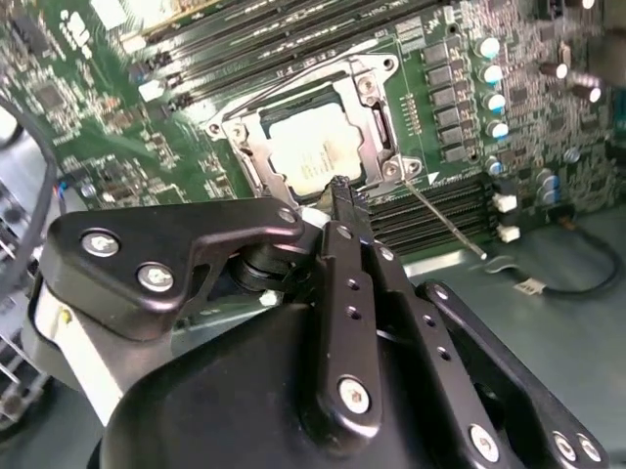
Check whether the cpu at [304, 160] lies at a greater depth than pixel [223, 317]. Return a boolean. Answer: False
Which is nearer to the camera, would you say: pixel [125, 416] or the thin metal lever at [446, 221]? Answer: Pixel [125, 416].
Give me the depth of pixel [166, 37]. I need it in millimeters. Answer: 178 millimeters.
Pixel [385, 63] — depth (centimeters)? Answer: 18.7 centimeters.
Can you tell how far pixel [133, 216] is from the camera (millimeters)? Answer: 81 millimeters.
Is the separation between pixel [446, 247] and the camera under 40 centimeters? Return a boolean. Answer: True
